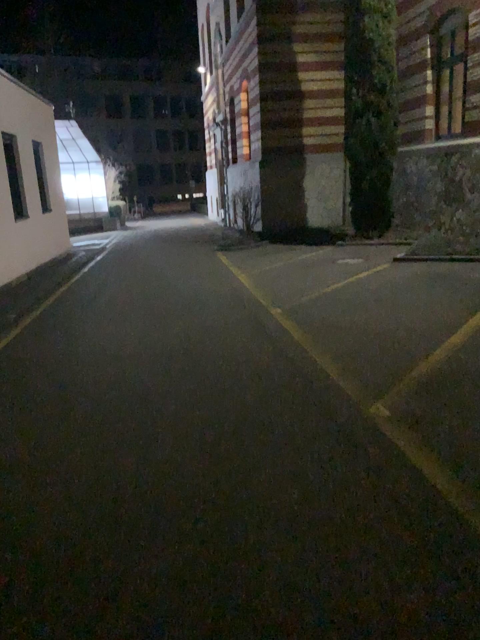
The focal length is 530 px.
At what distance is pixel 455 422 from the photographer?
332cm

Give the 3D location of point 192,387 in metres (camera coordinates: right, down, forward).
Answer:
(-0.38, 0.61, 4.38)

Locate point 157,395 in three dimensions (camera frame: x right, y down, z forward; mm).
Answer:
(-653, 658, 4266)

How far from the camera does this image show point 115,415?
3.94 metres

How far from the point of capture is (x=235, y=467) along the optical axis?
3.04 metres

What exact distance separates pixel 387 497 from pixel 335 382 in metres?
1.67

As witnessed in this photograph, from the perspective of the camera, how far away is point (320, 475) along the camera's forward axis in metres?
2.88

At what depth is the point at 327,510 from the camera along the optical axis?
2.56 meters

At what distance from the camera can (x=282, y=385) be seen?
169 inches

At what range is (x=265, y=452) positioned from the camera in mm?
3182

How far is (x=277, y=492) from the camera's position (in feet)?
9.02

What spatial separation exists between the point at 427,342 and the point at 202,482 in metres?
2.85

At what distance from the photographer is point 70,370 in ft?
16.2

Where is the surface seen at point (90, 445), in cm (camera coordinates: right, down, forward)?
(-97, 86, 348)
